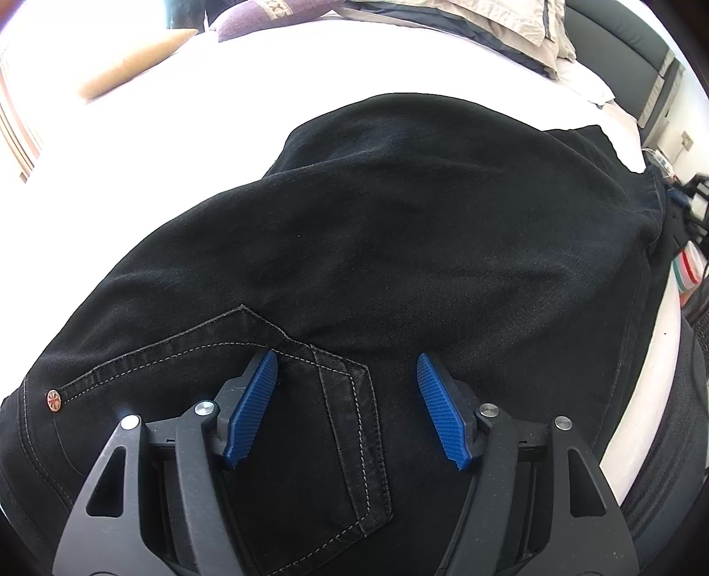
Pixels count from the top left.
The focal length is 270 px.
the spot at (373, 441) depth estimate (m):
0.112
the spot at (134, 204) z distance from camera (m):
0.211
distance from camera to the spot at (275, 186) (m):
0.125
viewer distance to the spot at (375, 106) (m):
0.150
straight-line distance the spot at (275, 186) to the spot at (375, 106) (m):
0.090
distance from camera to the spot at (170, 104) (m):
0.322
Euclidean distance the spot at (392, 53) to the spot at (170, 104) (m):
0.453
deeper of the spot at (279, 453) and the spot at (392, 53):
spot at (392, 53)
